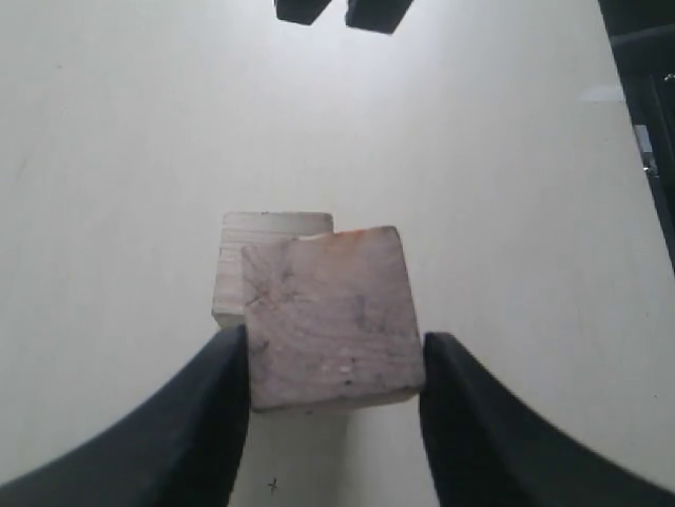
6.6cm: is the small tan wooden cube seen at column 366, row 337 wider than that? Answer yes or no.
no
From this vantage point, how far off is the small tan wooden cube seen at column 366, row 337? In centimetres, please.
11.3cm
